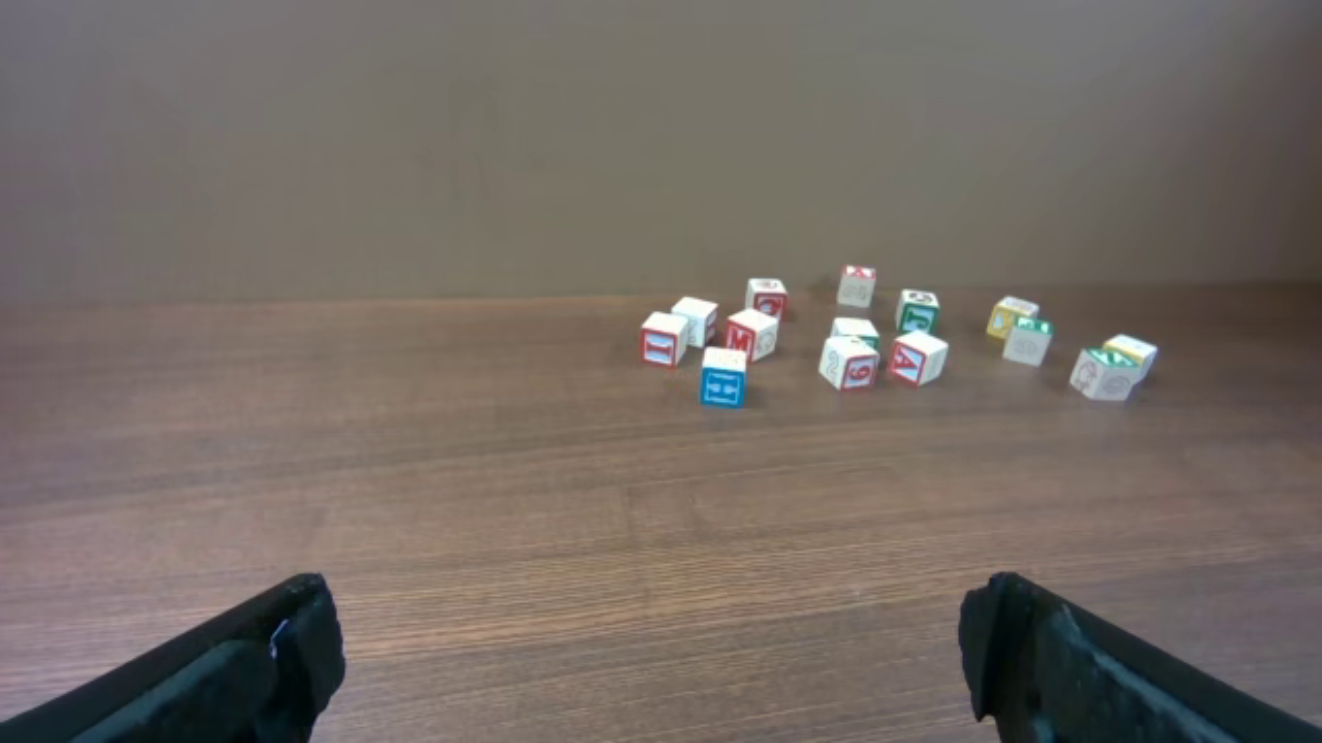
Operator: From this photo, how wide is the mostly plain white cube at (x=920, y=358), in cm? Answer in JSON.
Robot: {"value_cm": 4.1}
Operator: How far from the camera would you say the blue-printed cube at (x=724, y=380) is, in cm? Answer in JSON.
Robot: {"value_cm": 46.1}
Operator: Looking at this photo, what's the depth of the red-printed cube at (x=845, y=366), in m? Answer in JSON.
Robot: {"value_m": 0.496}
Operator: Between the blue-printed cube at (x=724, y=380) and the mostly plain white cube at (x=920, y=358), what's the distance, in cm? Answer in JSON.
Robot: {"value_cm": 16.0}
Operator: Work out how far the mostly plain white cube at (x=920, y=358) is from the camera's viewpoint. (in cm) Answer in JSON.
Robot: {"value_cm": 50.6}
